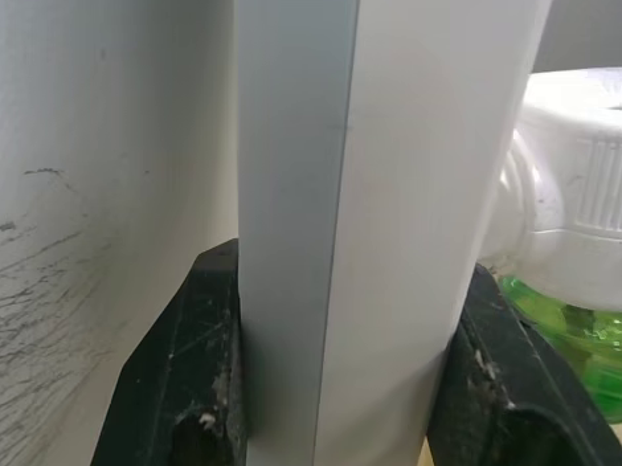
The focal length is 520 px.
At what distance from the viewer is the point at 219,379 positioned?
0.060 m

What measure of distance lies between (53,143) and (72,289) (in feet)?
0.089

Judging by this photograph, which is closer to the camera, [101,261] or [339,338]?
[339,338]

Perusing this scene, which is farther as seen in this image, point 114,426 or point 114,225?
point 114,225

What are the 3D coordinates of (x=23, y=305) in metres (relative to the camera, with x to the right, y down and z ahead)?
(-0.045, 0.011, 0.079)

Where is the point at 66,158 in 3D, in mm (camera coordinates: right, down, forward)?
(-38, -12, 79)

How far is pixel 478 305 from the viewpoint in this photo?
71 millimetres

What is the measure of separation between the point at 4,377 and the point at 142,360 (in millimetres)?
34

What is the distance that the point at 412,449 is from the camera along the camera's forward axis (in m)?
0.079

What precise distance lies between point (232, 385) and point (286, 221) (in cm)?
2.1

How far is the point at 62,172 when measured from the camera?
0.079 meters

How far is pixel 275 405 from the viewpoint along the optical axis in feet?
0.238

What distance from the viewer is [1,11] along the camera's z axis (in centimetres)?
6.3

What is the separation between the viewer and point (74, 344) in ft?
0.312

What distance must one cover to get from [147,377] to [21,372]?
37mm

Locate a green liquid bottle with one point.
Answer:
[597,354]

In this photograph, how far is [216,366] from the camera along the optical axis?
6.1 centimetres
